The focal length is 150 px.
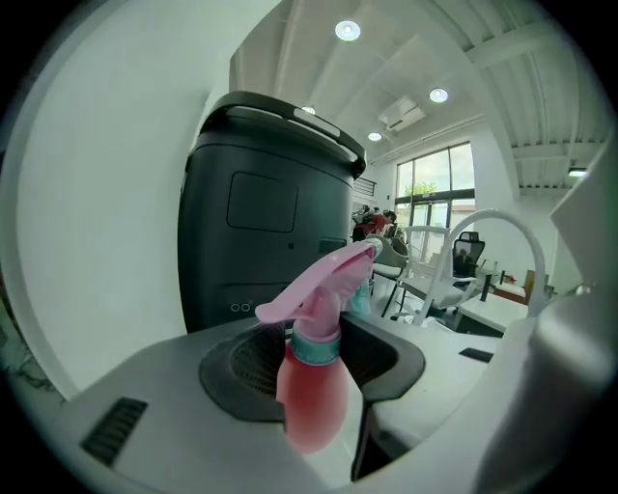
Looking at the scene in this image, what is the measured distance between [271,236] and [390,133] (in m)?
7.060

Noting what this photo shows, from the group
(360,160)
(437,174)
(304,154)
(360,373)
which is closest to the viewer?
(360,373)

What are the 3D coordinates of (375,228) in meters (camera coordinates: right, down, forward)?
(1.041, -0.264, 2.197)

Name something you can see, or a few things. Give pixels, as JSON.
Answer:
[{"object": "pink spray bottle", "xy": [314, 396]}]

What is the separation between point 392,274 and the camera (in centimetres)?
133.7

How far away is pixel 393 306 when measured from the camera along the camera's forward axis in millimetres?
1535

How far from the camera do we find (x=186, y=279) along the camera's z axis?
0.279m

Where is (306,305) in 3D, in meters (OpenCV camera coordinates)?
(-0.002, 0.032, 0.073)

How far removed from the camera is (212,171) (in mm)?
264

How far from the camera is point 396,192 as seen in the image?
5.724 m

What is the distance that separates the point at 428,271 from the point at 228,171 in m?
1.308

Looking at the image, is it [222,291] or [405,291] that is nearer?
[222,291]

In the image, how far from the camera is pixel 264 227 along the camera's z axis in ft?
1.068

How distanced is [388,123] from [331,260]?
21.387 ft

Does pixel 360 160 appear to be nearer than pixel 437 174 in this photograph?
Yes

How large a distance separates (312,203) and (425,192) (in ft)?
20.529

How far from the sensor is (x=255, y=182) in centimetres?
30.0

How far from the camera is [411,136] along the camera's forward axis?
156.06 inches
